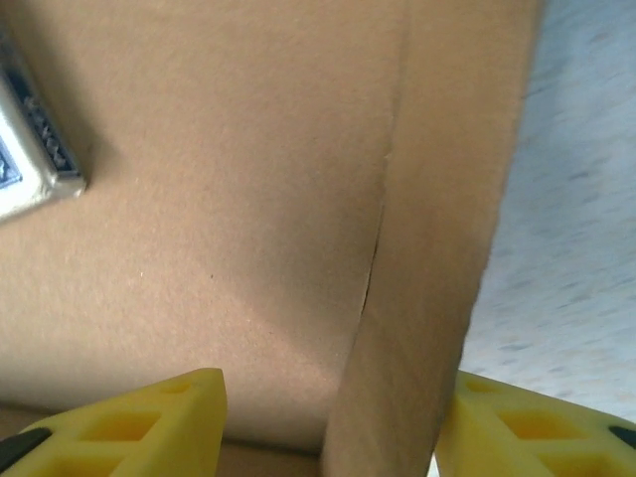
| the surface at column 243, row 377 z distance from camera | 126 mm |
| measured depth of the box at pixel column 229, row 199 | 117 mm |
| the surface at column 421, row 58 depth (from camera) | 106 mm |
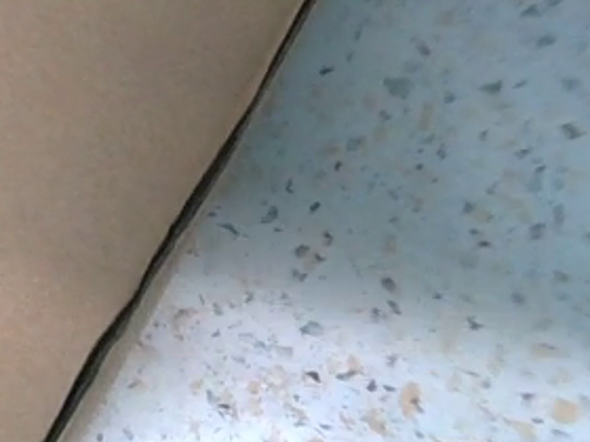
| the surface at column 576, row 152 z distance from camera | 138 mm |
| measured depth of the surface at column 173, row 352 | 146 mm |
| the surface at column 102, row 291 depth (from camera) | 143 mm |
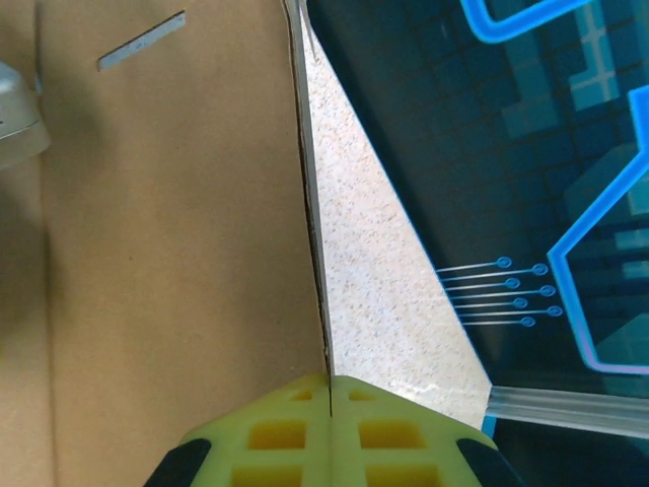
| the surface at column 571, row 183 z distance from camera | 421 mm |
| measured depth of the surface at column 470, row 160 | 457 mm |
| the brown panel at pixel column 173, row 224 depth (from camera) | 154 mm |
